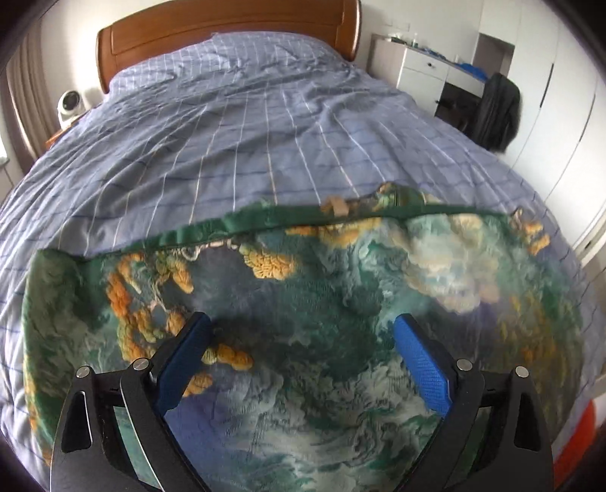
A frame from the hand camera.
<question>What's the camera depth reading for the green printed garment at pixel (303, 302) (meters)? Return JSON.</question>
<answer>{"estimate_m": 0.119}</answer>
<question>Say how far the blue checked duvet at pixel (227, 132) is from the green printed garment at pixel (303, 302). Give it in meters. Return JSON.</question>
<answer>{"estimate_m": 0.369}</answer>
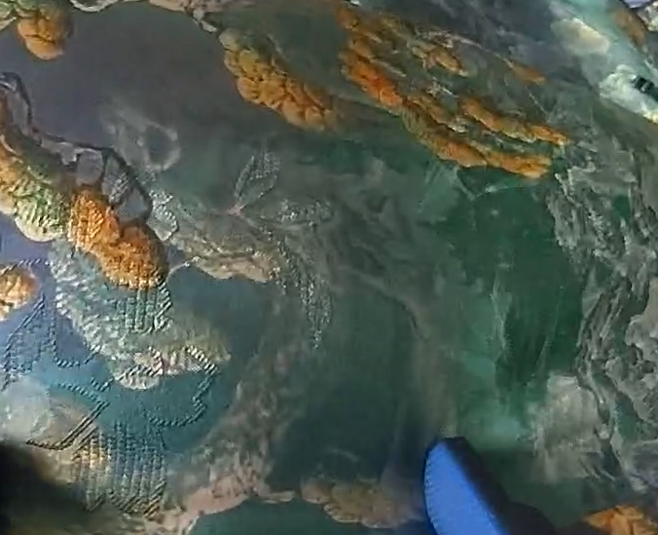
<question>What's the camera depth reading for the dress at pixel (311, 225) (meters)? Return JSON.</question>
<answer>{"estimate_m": 0.107}</answer>
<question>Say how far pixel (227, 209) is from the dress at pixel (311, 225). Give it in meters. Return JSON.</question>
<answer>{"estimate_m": 0.015}</answer>
